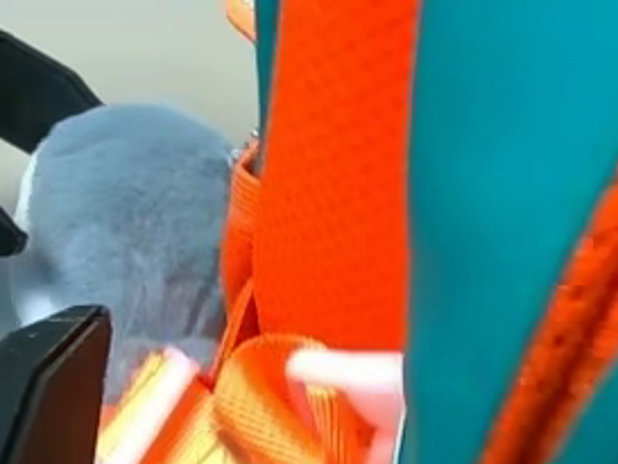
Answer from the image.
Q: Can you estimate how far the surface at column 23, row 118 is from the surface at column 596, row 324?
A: 26.7 centimeters.
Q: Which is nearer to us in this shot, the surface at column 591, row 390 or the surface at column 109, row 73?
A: The surface at column 591, row 390.
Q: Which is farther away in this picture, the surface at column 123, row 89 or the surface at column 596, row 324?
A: The surface at column 123, row 89.
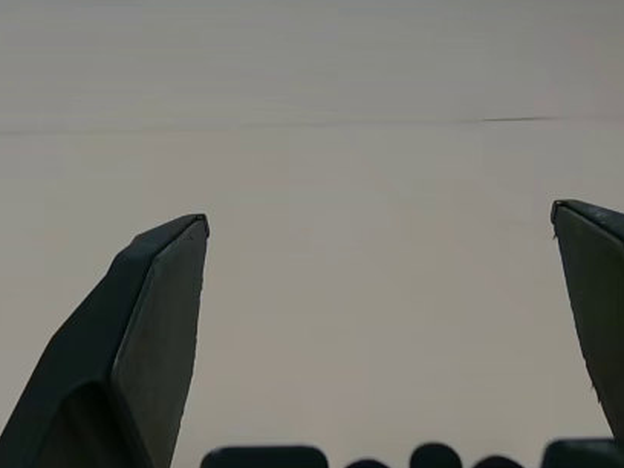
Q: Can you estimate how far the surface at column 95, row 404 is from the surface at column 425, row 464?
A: 4.2 centimeters.
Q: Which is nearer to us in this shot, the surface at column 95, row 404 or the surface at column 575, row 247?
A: The surface at column 95, row 404.
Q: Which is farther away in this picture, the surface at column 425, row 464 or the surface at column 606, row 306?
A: The surface at column 606, row 306.
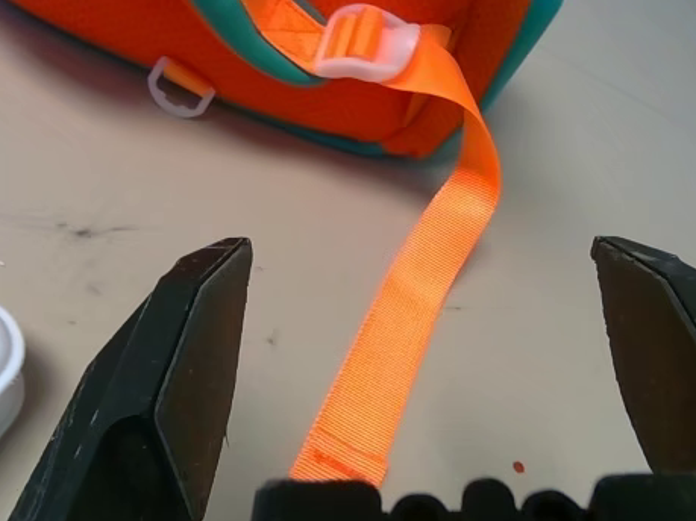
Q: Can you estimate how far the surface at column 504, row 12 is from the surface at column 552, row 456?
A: 18.5 centimeters.
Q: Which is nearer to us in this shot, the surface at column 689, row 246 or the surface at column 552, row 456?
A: The surface at column 552, row 456.
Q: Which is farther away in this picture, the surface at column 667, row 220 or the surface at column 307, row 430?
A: The surface at column 667, row 220.
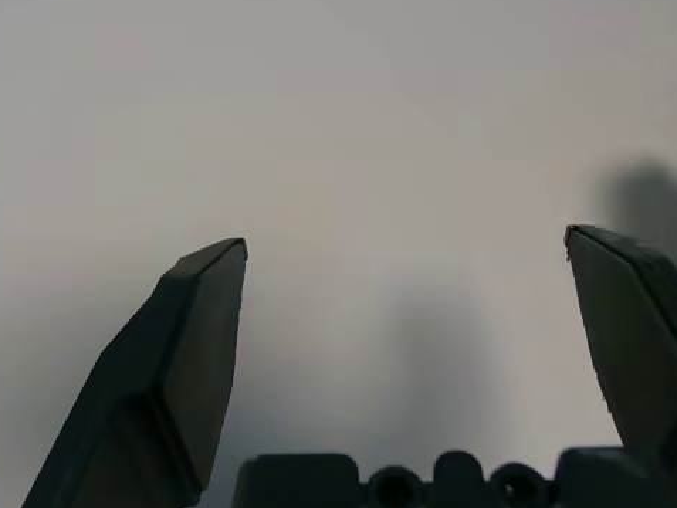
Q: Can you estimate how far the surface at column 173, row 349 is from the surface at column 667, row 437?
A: 7.3 centimeters.
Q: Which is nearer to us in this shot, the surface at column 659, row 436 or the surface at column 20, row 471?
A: The surface at column 659, row 436.
